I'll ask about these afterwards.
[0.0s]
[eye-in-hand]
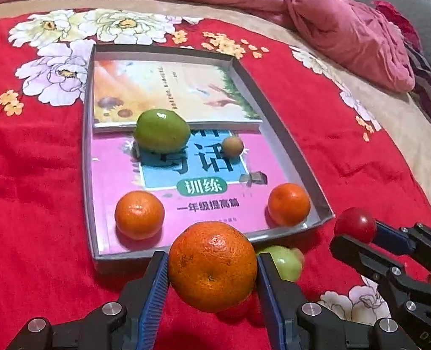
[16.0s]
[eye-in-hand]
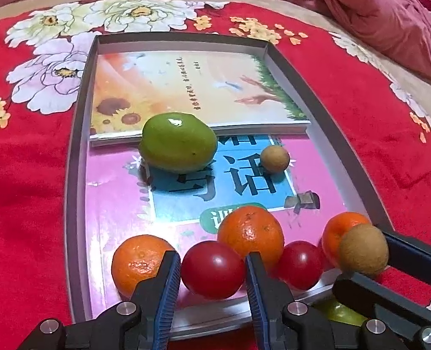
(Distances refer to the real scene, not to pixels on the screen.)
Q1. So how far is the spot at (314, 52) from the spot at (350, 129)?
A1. 6.8 inches

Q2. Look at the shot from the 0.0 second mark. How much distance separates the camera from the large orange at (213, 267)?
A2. 3.9 inches

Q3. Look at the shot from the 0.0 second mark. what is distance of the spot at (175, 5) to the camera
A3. 22.7 inches

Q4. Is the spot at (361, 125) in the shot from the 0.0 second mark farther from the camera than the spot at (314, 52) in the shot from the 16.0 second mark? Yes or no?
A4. yes

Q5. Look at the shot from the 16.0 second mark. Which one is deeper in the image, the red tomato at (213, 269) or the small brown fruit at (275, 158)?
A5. the small brown fruit

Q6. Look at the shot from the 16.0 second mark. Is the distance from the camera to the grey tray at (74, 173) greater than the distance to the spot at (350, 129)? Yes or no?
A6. no

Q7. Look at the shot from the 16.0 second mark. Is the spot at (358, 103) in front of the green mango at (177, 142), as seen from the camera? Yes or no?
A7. no

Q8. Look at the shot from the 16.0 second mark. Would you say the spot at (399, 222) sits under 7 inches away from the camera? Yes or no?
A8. no

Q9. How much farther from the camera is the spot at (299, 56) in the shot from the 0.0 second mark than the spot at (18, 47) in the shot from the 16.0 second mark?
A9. 11.1 inches

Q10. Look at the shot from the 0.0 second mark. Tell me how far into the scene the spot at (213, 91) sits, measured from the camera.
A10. 13.5 inches

